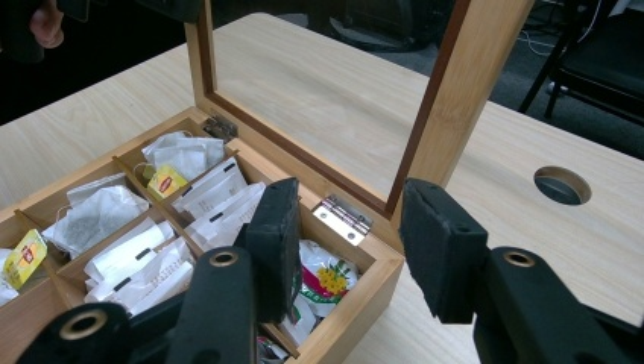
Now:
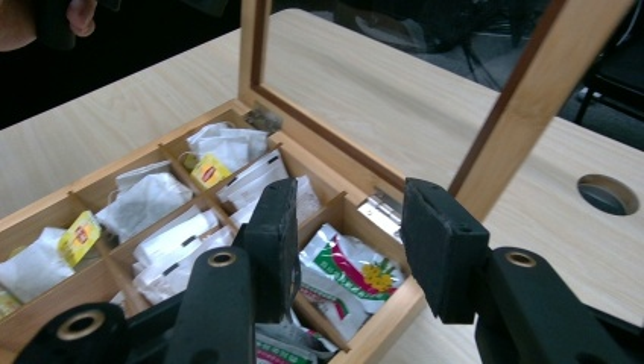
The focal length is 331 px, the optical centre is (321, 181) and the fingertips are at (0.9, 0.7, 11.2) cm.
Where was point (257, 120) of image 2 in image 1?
[214, 128]
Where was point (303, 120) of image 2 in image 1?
[257, 127]
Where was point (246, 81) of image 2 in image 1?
[200, 88]
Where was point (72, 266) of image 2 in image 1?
[17, 287]
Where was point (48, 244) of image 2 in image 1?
out of view
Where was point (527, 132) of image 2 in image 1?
[452, 136]
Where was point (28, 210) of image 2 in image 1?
out of view
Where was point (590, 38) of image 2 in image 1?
[494, 41]
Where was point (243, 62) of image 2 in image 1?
[194, 71]
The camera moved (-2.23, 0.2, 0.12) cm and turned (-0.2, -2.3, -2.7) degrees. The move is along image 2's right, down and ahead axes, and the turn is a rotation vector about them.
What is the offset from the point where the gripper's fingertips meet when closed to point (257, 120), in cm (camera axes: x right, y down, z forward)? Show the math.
Match in image 1: (214, 128)
Lens distortion: small
With the camera's turn undone = (214, 128) rotated by (0.2, 2.3, 2.7) degrees = (231, 123)
Shift in x = 231 - 257 = -26 px
Pixels from centre = 231 - 321 = -90 px
Depth = (focal length × move right - pixels from centre × move ahead) / shift = (331 × (-2.23) - (-90) × 0.12) / (-26) = (-738.13 - (-10.8)) / (-26) = -727.33 / (-26) = 28.0 cm
Right of the camera = (x - centre x) × depth / focal length = (257 - 321) × 28.0 / 331 = -5.4 cm
Down from the camera = (y - centre y) × depth / focal length = (120 - 181) × 28.0 / 331 = -5.2 cm
Offset = (right, down, depth) - fingertips = (-5.4, -5.2, 28.0) - (0.9, 0.7, 11.2) = (-6.3, -5.9, 16.8) cm
Is that point where the fingertips would close? no
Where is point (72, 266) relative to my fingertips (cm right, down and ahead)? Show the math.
Match in image 1: (17, 287)
Lens distortion: small
With the camera's turn undone = (17, 287) rotated by (0.2, 2.3, 2.7) degrees = (37, 268)
Shift in x = 37 - 72 = -35 px
Pixels from centre = 37 - 321 = -284 px
Depth = (focal length × move right - pixels from centre × move ahead) / shift = (331 × (-2.23) - (-284) × 0.12) / (-35) = (-738.13 - (-34.08)) / (-35) = -704.05 / (-35) = 20.1 cm
Right of the camera ≈ -15.3 cm
Down from the camera ≈ 5.2 cm
Offset = (right, down, depth) - fingertips = (-15.3, 5.2, 20.1) - (0.9, 0.7, 11.2) = (-16.2, 4.5, 8.9) cm
Is that point where the fingertips would close? no
